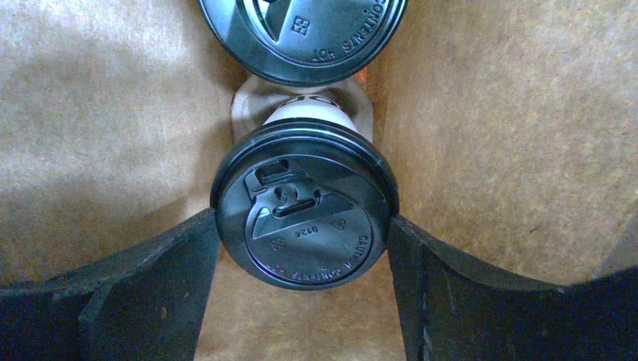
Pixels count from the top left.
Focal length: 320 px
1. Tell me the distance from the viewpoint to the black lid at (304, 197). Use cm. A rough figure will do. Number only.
13
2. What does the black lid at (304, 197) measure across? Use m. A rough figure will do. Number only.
0.08
